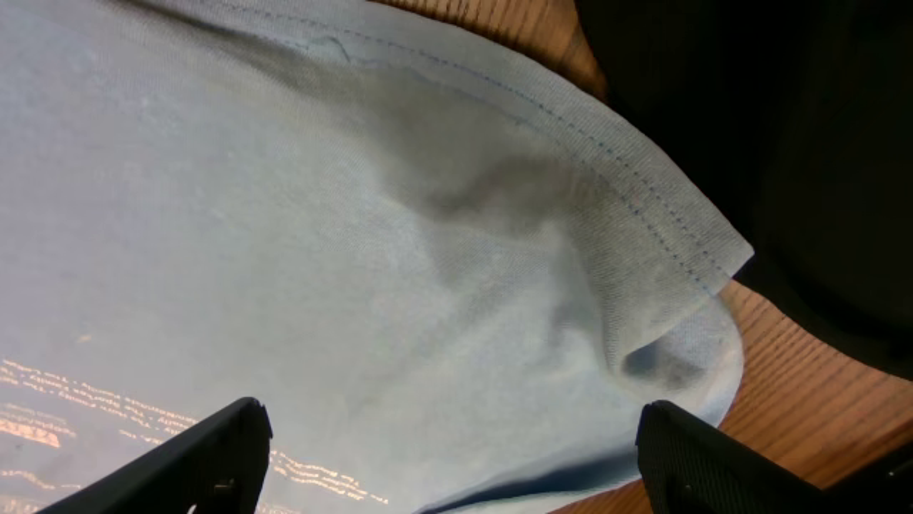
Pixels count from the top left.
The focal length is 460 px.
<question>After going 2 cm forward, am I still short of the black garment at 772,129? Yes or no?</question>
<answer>yes</answer>
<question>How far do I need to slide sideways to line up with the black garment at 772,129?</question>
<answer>7.9 cm to the right</answer>
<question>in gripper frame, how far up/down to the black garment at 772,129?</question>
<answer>5.2 cm up</answer>
